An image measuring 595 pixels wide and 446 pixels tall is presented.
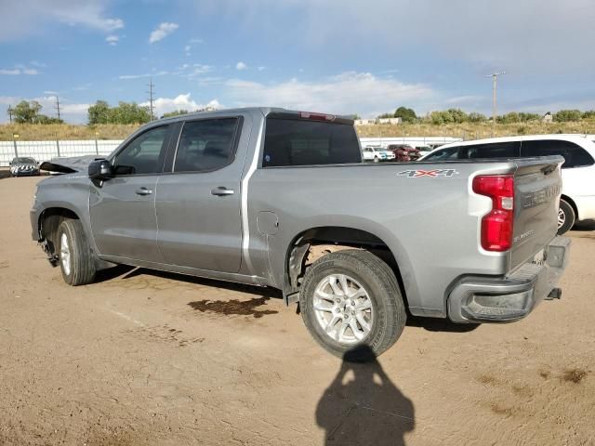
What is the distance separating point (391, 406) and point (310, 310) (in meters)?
1.07

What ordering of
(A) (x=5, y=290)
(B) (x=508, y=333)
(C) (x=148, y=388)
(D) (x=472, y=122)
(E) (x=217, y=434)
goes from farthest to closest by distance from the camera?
(D) (x=472, y=122)
(A) (x=5, y=290)
(B) (x=508, y=333)
(C) (x=148, y=388)
(E) (x=217, y=434)

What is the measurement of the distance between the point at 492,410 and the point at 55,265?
5857 mm

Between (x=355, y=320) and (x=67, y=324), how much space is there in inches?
109

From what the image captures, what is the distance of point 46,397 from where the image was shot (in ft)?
11.0

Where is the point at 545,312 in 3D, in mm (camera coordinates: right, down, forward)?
(2361, 855, 4793)

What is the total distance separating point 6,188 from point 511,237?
2397cm

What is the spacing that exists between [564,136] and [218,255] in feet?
22.1

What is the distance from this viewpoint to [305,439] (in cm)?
284

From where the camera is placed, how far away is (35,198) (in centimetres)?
620

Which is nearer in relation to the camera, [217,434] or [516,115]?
[217,434]

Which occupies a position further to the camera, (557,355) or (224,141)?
(224,141)

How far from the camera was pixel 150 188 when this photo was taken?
4934 mm

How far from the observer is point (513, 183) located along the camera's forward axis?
10.1ft

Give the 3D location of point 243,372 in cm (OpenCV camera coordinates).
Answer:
(-40, 109, 368)

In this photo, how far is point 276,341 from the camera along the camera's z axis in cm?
424

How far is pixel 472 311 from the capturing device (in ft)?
10.6

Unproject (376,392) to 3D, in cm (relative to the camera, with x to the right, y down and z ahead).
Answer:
(52, 113, 335)

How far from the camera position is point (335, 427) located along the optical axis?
9.68 ft

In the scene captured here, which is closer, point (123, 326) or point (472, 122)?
point (123, 326)

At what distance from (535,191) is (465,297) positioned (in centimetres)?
96

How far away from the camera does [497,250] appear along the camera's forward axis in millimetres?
3092

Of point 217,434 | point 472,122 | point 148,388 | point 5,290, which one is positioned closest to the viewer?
point 217,434
